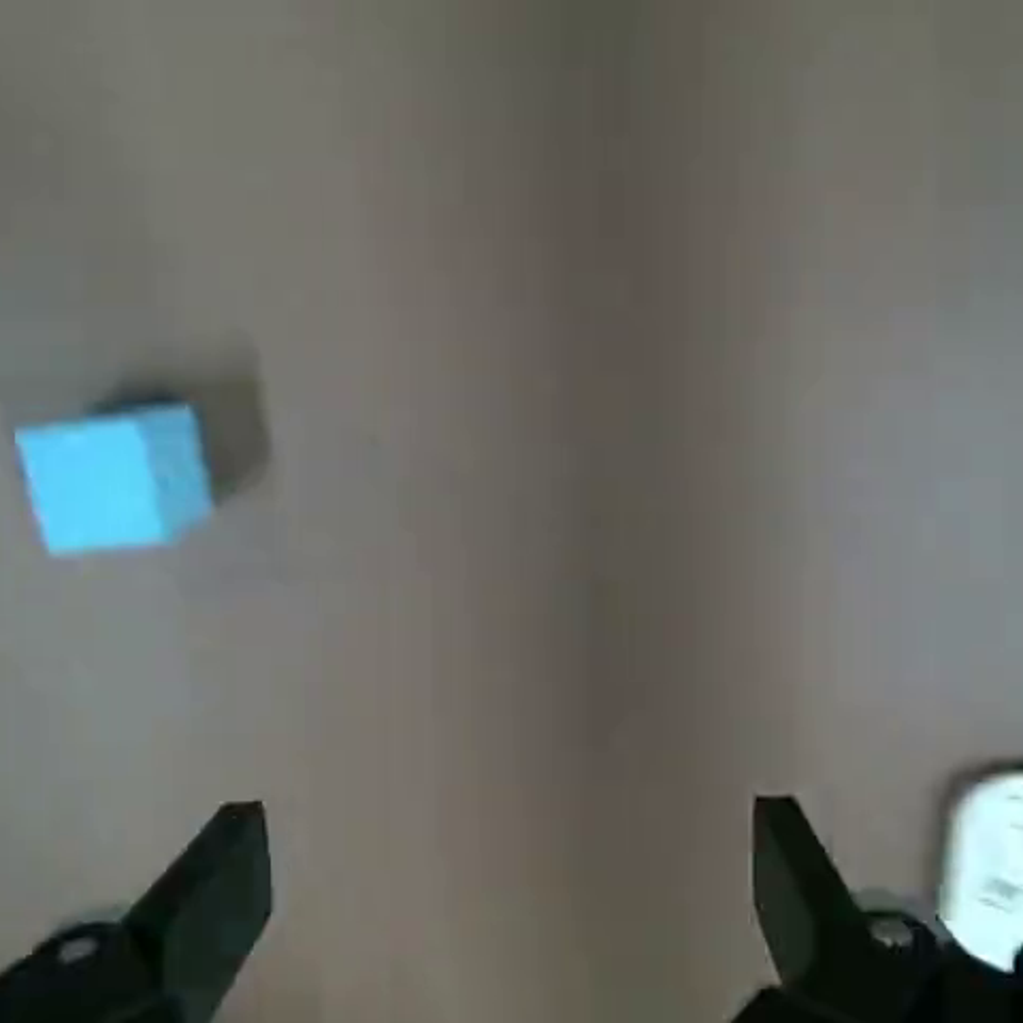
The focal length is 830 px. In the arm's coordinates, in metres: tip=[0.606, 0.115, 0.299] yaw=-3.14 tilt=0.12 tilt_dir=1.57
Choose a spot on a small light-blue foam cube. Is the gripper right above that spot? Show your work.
Small light-blue foam cube: pixel (118, 480)
Where the gripper would land: (548, 490)
Gap right in the picture ≈ -0.191 m
Gap up in the picture ≈ 0.019 m
Picture right, in the arm's axes = (cos(yaw), sin(yaw)) = (cos(-3.14), sin(-3.14)) = (-1.000, -0.002)
Picture up, in the arm's axes = (-sin(yaw), cos(yaw)) = (0.002, -1.000)
Move = gap right × picture right + gap up × picture up = -0.191 × (-1.000, -0.002) + 0.019 × (0.002, -1.000) = (0.191, -0.019) m
Goal = tip + move = (0.606, 0.115) + (0.191, -0.019) = (0.797, 0.096) m
Length of the move = √(0.191² + (-0.019)²) = 0.192 m
Lined up (within 0.02 m)? 0.192 ≥ 0.02, so no
